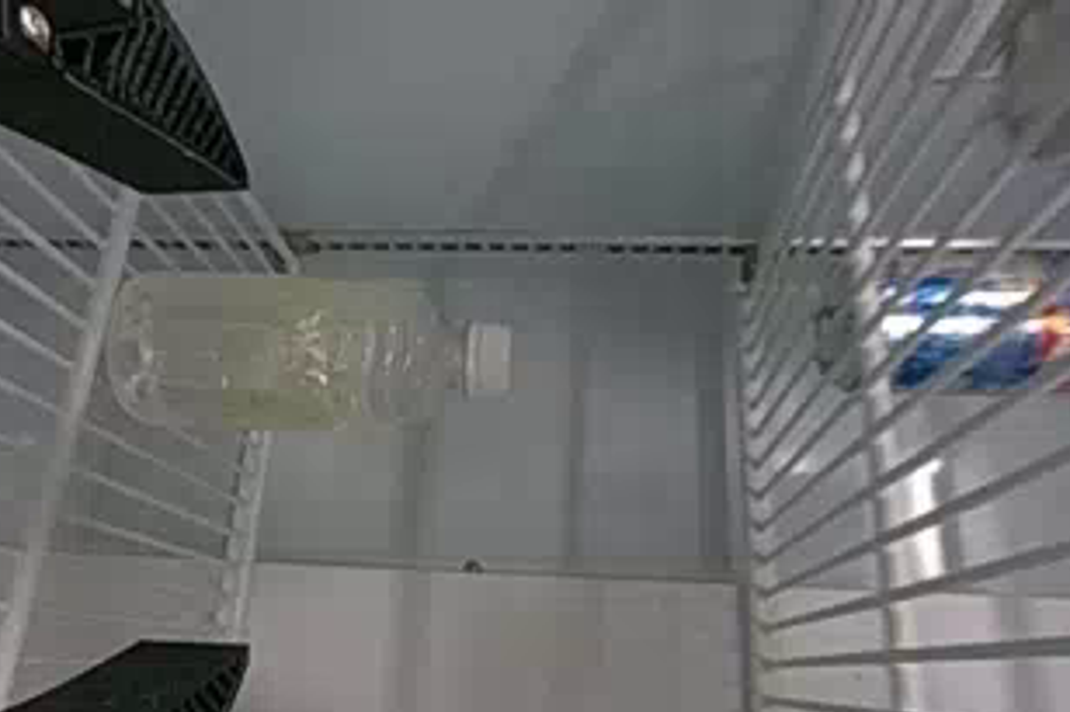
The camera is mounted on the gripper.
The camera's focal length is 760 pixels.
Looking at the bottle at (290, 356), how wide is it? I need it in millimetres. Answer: roughly 58 mm
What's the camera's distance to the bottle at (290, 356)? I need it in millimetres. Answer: roughly 280 mm
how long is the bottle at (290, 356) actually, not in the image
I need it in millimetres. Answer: roughly 152 mm
